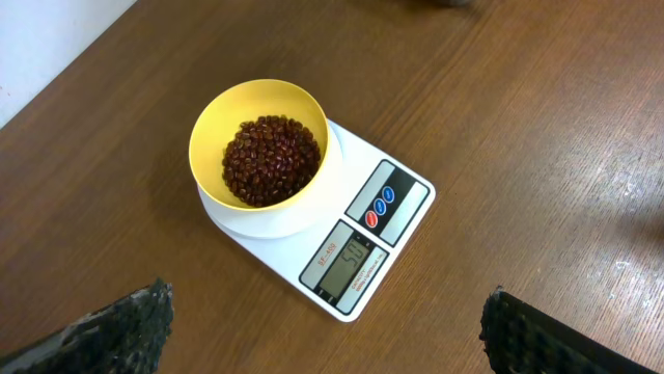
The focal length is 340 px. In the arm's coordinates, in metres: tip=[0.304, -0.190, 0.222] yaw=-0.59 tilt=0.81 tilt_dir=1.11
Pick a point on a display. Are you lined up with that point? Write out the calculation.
Display: pixel (351, 258)
Spot straight below the gripper: (362, 308)
Error right in the image ≈ -0.010 m
Error up in the image ≈ 0.044 m
Image right, in the arm's axes = (cos(yaw), sin(yaw)) = (cos(-0.59), sin(-0.59)) = (0.831, -0.556)
Image up, in the arm's axes = (-sin(yaw), cos(yaw)) = (0.556, 0.831)
Move = error right · image right + error up · image up = -0.010 · (0.831, -0.556) + 0.044 · (0.556, 0.831) = (0.016, 0.042) m
Goal = tip + move = (0.304, -0.190) + (0.016, 0.042) = (0.320, -0.148) m
Distance to move = √(0.016² + 0.042²) = 0.045 m
Lined up (within 0.02 m)? 0.045 ≥ 0.02, so no
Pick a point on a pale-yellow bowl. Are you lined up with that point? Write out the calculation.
Pale-yellow bowl: pixel (259, 98)
Spot straight below the gripper: (362, 308)
Error right in the image ≈ -0.090 m
Error up in the image ≈ 0.185 m
Image right, in the arm's axes = (cos(yaw), sin(yaw)) = (cos(-0.59), sin(-0.59)) = (0.831, -0.556)
Image up, in the arm's axes = (-sin(yaw), cos(yaw)) = (0.556, 0.831)
Move = error right · image right + error up · image up = -0.090 · (0.831, -0.556) + 0.185 · (0.556, 0.831) = (0.028, 0.204) m
Goal = tip + move = (0.304, -0.190) + (0.028, 0.204) = (0.332, 0.014) m
Distance to move = √(0.028² + 0.204²) = 0.206 m
Lined up (within 0.02 m)? 0.206 ≥ 0.02, so no
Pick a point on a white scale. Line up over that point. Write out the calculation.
White scale: pixel (351, 226)
Spot straight below the gripper: (362, 308)
Error right in the image ≈ -0.010 m
Error up in the image ≈ 0.072 m
Image right, in the arm's axes = (cos(yaw), sin(yaw)) = (cos(-0.59), sin(-0.59)) = (0.831, -0.556)
Image up, in the arm's axes = (-sin(yaw), cos(yaw)) = (0.556, 0.831)
Move = error right · image right + error up · image up = -0.010 · (0.831, -0.556) + 0.072 · (0.556, 0.831) = (0.032, 0.065) m
Goal = tip + move = (0.304, -0.190) + (0.032, 0.065) = (0.336, -0.125) m
Distance to move = √(0.032² + 0.065²) = 0.072 m
Lined up before moving (within 0.02 m)? 0.072 ≥ 0.02, so no
